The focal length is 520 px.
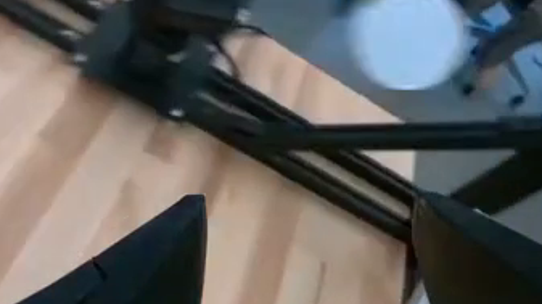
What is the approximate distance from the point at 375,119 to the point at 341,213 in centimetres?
17.1

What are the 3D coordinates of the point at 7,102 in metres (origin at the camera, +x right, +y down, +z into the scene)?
(-0.238, -0.045, 0.461)

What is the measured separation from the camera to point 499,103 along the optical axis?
2560mm

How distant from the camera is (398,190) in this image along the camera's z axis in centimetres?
62.8

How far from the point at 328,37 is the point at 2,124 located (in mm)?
1808

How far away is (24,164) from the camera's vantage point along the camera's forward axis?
1.449ft

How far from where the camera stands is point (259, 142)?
54.8cm

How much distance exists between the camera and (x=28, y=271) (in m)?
0.403

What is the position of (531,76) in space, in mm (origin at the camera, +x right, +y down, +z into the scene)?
(1452, -423, 2902)

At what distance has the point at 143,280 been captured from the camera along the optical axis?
2.70 inches

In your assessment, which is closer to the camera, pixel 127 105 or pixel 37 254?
pixel 37 254

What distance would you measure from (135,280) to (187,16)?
0.398 meters

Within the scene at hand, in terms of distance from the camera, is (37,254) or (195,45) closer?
(37,254)

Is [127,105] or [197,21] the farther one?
[127,105]

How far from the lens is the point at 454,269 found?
0.090 metres

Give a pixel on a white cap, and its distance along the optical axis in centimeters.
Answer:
[409, 37], 13.0 centimeters

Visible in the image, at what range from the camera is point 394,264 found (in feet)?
1.946

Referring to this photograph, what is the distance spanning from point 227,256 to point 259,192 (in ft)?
0.276
